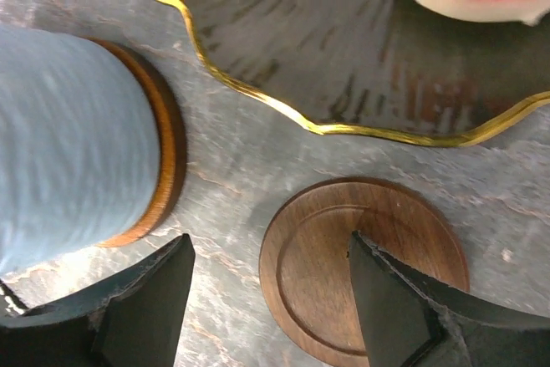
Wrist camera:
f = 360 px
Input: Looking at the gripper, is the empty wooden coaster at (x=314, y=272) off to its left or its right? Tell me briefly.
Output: To center on the empty wooden coaster at (x=314, y=272), the arm must translate right.
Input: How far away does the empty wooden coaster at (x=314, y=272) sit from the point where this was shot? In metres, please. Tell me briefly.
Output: Along the camera's viewing axis, the empty wooden coaster at (x=314, y=272) is 0.163 m out.
